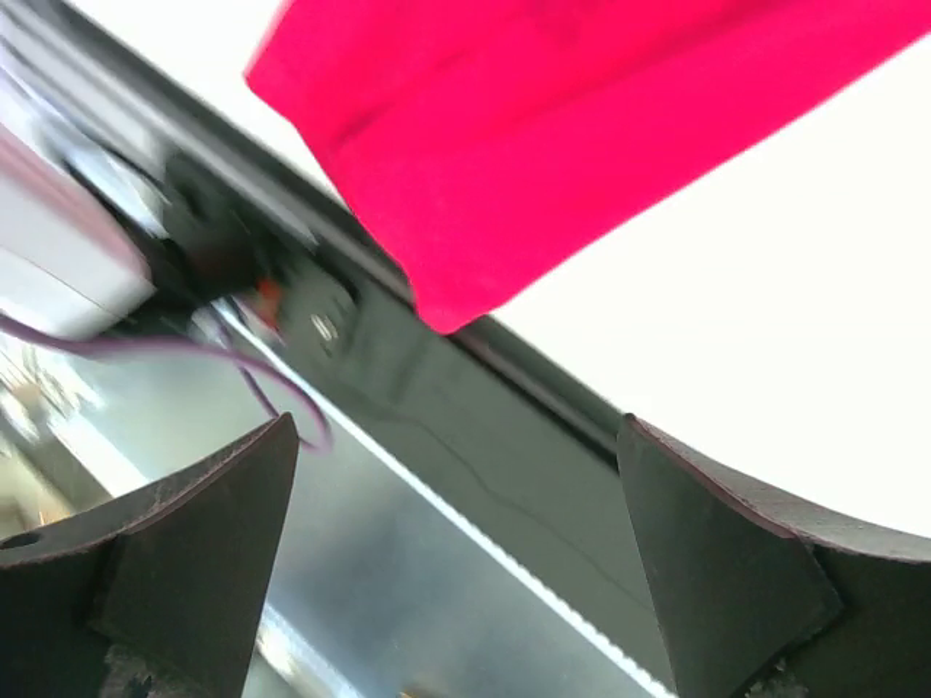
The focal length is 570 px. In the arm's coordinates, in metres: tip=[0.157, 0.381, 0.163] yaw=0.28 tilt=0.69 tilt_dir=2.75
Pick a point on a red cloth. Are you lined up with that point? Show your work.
Red cloth: pixel (489, 134)
Where the gripper would land if it went straight down: (637, 268)
Error right in the picture ≈ -0.076 m
Error up in the picture ≈ 0.057 m
Picture right, in the arm's axes = (cos(yaw), sin(yaw)) = (cos(0.28), sin(0.28)) = (0.961, 0.276)
Picture up, in the arm's axes = (-sin(yaw), cos(yaw)) = (-0.276, 0.961)
Move = error right × picture right + error up × picture up = -0.076 × (0.961, 0.276) + 0.057 × (-0.276, 0.961) = (-0.089, 0.034) m
New position = tip + move = (0.157, 0.381) + (-0.089, 0.034) = (0.068, 0.415) m
Length of the move = √((-0.089)² + 0.034²) = 0.095 m
Lined up (within 0.02 m)? 0.095 ≥ 0.02, so no
